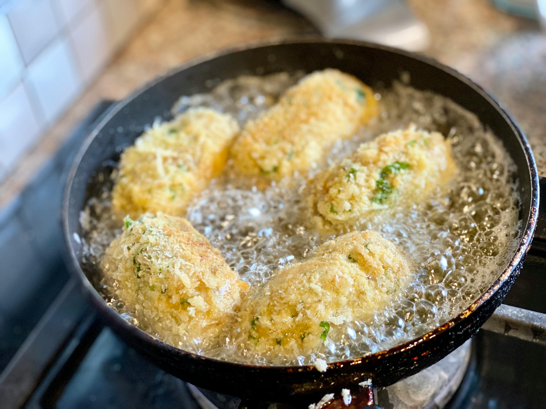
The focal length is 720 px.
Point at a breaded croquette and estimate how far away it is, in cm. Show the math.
Location: (321, 295)
Edge pixels: (236, 342), (399, 252)
Span in pixels = √((399 − 236)² + (342 − 252)²) = 186 px
Physical span ≈ 9.0 cm
Depth = focal length × physical span ÷ span in pixels = 720 × 9.0 ÷ 186 = 34.8 cm
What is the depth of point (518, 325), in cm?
36.1
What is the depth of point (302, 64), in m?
0.490
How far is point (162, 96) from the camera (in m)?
0.460
